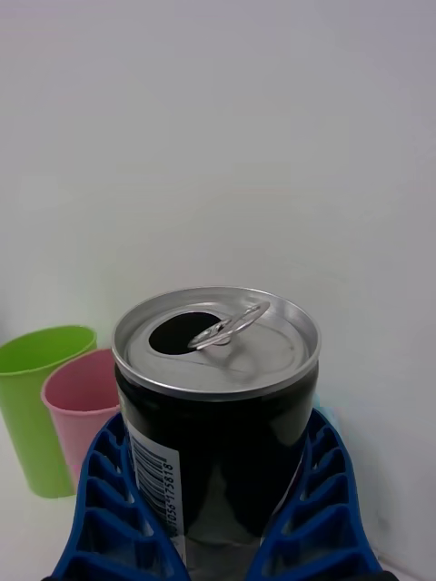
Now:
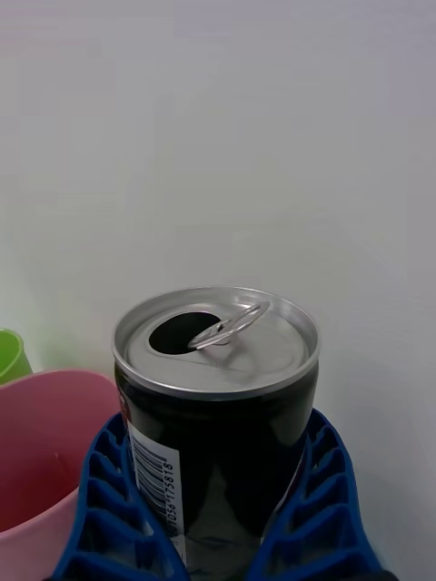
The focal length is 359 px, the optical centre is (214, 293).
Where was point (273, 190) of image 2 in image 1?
[266, 221]
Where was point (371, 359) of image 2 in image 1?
[320, 311]
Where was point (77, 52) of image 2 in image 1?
[160, 150]
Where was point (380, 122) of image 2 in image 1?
[312, 188]
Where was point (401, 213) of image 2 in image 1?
[326, 230]
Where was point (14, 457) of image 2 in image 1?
[92, 404]
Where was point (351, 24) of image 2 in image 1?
[297, 148]
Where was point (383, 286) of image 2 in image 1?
[322, 267]
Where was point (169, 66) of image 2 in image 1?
[212, 160]
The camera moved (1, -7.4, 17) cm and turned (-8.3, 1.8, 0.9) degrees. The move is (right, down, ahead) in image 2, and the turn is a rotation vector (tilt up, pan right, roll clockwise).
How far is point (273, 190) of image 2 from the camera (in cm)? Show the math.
In image 1: (266, 221)
Lens distortion: small
With the camera's turn undone = (266, 221) rotated by (8.3, -1.8, -0.9) degrees = (255, 165)
Disparity in y = 165 - 190 = -25 px
Pixels from centre = 165 - 293 = -128 px
Depth = (focal length × move down - pixels from centre × move ahead) / disparity = (359 × (-7.4) - (-128) × 17) / (-25) = (-2656.6 - (-2176)) / (-25) = -480.6 / (-25) = 19.2 cm
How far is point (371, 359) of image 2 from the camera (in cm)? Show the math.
In image 1: (320, 311)
Lens distortion: small
With the camera's turn undone = (320, 311) rotated by (8.3, -1.8, -0.9) degrees = (308, 257)
Disparity in y = 257 - 359 = -102 px
Pixels from centre = 257 - 293 = -36 px
Depth = (focal length × move down - pixels from centre × move ahead) / disparity = (359 × (-7.4) - (-36) × 17) / (-102) = (-2656.6 - (-612)) / (-102) = -2044.6 / (-102) = 20.0 cm
